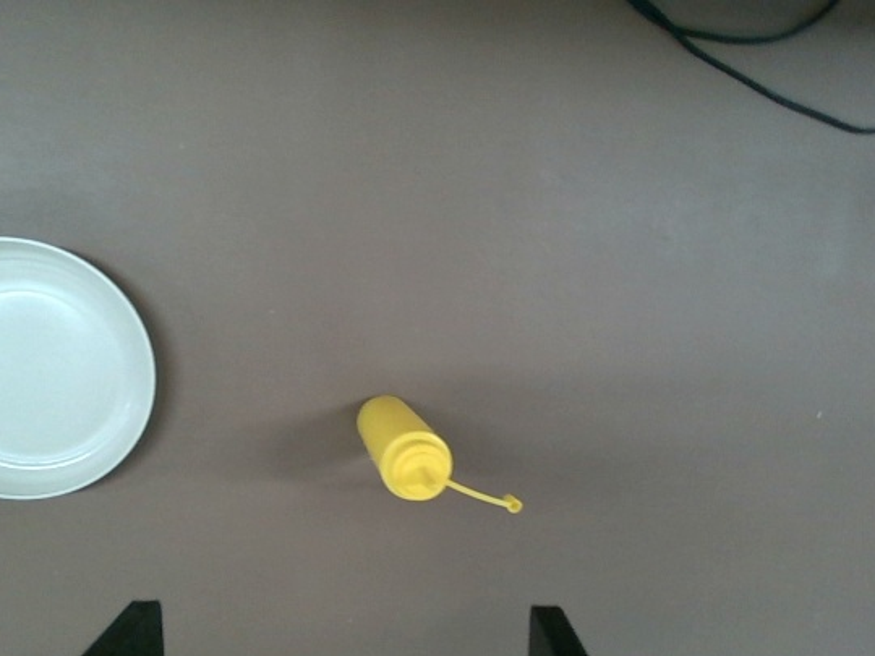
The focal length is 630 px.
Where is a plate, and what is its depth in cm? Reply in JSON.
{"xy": [12, 360], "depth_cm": 48.1}
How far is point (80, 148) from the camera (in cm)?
46.5
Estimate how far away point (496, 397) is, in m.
0.562
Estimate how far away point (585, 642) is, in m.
0.633
